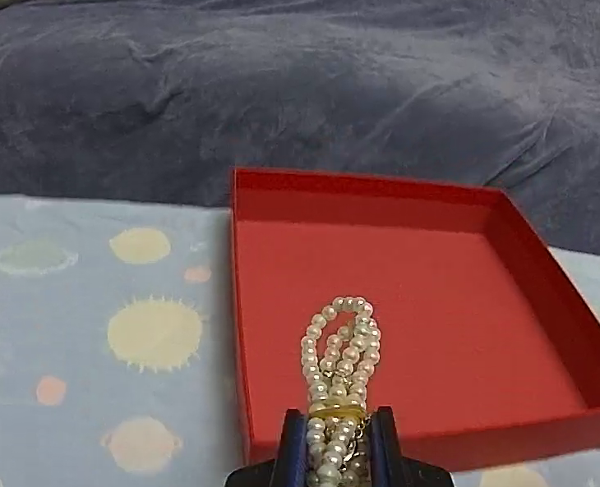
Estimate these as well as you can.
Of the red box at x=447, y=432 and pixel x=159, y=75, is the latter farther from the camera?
yes
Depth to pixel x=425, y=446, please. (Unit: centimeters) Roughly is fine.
Looks like 22 cm.
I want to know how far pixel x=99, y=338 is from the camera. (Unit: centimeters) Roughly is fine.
About 30 cm.
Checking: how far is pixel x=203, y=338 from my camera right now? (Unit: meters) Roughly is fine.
I'd estimate 0.31 m.
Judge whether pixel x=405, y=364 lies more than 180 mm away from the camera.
yes
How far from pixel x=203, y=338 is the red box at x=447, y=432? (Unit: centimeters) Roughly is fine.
Roughly 16 cm.
